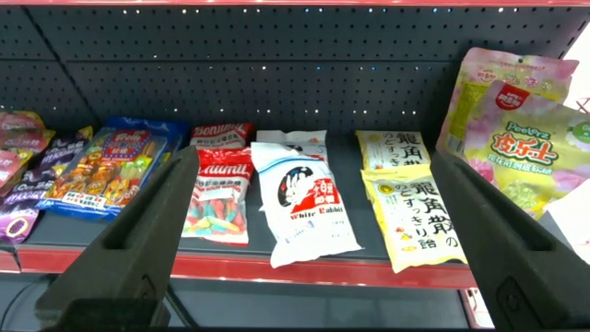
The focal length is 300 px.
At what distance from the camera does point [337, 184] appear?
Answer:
55.4 cm
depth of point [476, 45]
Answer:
50.0 cm
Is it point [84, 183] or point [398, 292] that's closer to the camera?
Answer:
point [84, 183]
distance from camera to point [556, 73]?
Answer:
49.7 cm
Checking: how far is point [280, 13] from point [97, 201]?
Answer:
42.5 cm
